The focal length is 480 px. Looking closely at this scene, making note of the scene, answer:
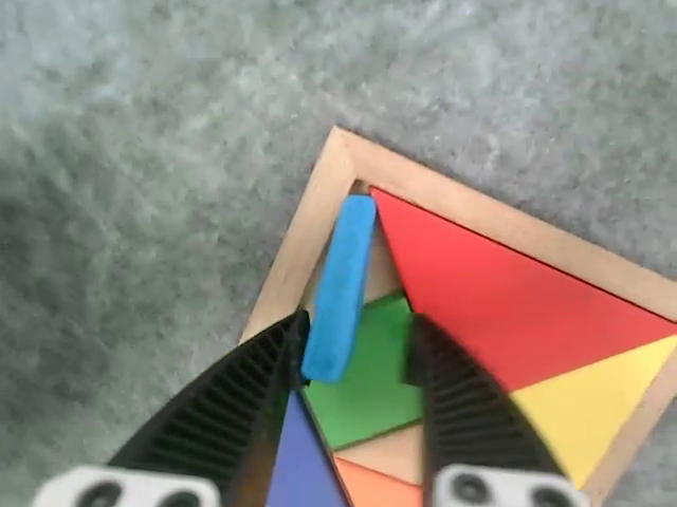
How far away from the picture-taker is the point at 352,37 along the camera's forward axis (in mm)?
120

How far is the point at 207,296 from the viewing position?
134 mm

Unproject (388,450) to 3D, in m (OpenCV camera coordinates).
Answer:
(0.016, 0.059, 0.141)

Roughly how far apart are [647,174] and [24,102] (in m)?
0.163

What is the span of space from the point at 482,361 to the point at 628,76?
0.276 ft

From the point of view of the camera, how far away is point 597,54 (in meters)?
0.123

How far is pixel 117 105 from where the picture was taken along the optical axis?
121 mm

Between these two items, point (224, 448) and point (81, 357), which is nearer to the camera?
point (224, 448)

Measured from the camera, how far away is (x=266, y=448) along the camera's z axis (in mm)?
94

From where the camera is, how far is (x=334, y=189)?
0.125 m

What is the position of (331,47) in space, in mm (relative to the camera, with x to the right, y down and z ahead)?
(0, -50, 120)

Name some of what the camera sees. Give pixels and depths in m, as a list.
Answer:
- square wooden tray [305, 227]: 0.129 m
- big red triangle [487, 297]: 0.130 m
- yellow triangle [588, 395]: 0.136 m

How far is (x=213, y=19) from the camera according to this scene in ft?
0.388

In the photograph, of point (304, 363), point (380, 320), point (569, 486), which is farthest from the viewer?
point (380, 320)

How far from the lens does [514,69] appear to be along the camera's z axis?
4.84 inches

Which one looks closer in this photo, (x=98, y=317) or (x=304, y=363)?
(x=304, y=363)

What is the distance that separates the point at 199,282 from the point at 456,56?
0.295 ft

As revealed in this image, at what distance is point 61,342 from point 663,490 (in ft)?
0.620
